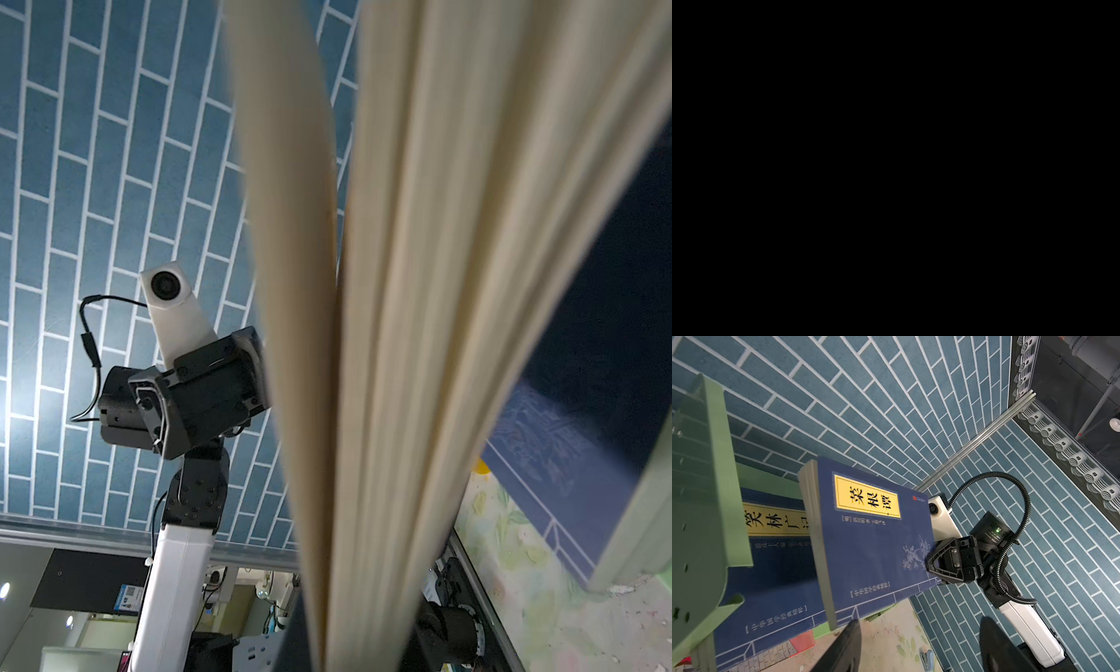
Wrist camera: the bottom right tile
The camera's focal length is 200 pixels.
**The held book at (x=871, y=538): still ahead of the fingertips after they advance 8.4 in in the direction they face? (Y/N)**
N.

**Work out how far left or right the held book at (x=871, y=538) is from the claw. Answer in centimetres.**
Roughly 4.6 cm left.

